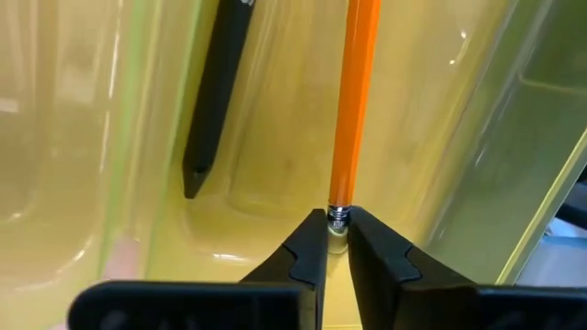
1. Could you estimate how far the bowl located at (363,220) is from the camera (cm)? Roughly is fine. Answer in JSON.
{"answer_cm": null}
2. Say the depth of the supply box located at (460,138). Measure in cm. Roughly is fine. Answer in JSON.
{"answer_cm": 13}
